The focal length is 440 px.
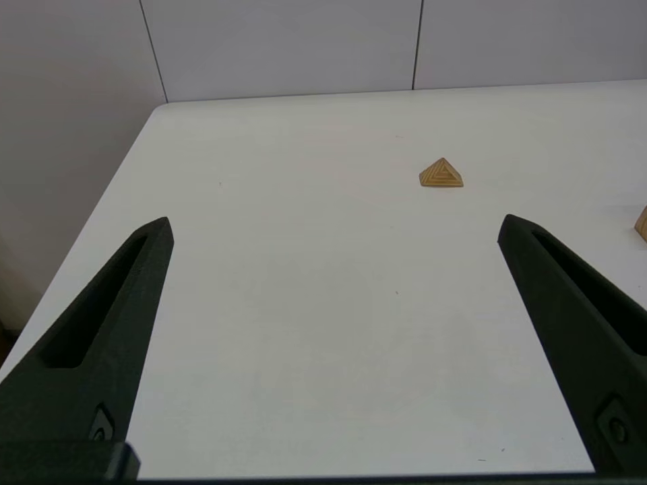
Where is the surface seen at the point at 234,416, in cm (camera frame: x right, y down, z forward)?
(-6.2, 12.0, 29.6)

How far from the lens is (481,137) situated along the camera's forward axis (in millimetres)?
586

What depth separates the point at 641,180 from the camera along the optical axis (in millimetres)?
503

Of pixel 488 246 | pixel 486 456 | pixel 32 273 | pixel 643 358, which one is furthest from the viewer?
pixel 32 273

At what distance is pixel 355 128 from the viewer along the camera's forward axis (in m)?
0.611

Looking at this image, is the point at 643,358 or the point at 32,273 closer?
the point at 643,358

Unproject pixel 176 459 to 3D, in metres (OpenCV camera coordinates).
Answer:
(-0.095, 0.140, 0.274)

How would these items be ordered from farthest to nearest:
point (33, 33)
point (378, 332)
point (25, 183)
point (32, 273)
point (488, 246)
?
point (32, 273), point (25, 183), point (33, 33), point (488, 246), point (378, 332)

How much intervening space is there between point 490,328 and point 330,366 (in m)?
0.133

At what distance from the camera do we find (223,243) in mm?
434

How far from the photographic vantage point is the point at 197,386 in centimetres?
31.5

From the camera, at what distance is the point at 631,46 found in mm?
678

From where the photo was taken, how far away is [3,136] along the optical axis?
735mm

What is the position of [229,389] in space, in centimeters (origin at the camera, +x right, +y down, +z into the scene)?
(-6.8, 10.7, 31.2)

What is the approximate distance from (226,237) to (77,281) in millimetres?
143

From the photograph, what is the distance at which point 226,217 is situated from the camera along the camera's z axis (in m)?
0.465

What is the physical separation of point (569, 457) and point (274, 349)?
20.9cm

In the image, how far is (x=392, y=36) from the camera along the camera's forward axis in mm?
648

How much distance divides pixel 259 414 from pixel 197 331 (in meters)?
0.092

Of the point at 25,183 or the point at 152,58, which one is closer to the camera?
the point at 152,58

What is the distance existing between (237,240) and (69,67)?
18.24 inches

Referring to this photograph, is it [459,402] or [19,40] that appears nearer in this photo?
[459,402]

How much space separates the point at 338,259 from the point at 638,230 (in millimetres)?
296
